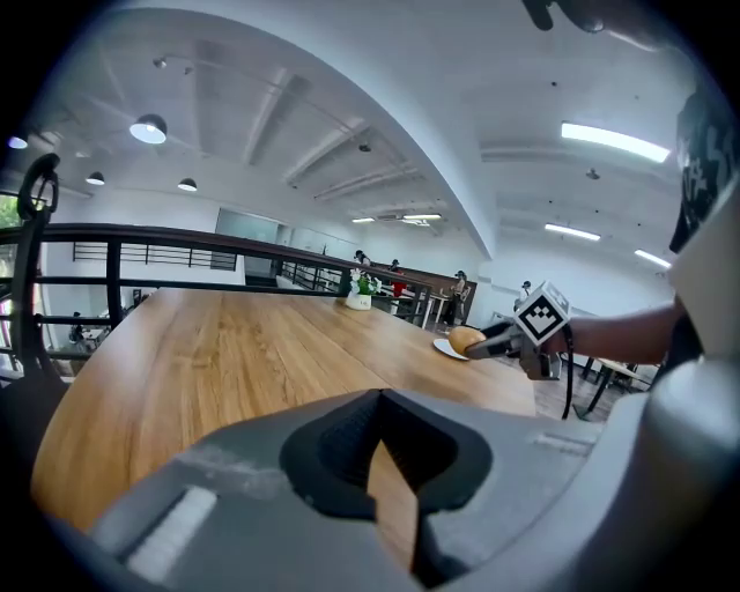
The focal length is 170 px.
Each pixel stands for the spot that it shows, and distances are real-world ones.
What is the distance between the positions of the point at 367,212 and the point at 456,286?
3947 millimetres

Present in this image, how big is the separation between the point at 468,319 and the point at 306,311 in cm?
501.1

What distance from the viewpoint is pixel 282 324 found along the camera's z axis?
0.458 meters

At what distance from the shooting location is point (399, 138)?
1.148m

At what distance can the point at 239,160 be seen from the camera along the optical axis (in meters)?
3.605

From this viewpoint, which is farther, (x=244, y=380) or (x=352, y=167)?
(x=352, y=167)

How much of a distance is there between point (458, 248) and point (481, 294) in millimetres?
1553

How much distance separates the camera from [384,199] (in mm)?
5104

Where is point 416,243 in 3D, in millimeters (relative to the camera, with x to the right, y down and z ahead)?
(1411, -1889, 5606)

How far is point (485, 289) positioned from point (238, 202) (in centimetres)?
770.5

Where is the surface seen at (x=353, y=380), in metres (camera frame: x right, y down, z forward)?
(-0.040, 0.152, 0.305)

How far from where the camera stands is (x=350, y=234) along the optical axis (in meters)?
6.564

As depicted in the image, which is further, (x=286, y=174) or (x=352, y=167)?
(x=286, y=174)

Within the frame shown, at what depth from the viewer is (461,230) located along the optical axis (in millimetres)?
4794

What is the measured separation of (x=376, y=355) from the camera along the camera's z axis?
429mm

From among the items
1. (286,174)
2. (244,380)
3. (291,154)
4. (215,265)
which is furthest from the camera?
(286,174)

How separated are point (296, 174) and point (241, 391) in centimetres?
601.5

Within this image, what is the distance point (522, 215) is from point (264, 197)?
734.5 cm

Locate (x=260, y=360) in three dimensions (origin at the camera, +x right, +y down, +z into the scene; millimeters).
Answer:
(-212, 113, 281)

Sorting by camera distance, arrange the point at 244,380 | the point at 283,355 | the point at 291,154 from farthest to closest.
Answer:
the point at 291,154, the point at 283,355, the point at 244,380

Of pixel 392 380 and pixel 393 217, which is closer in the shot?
pixel 392 380

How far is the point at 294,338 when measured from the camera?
1.323 ft

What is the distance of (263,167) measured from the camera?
4.158 metres
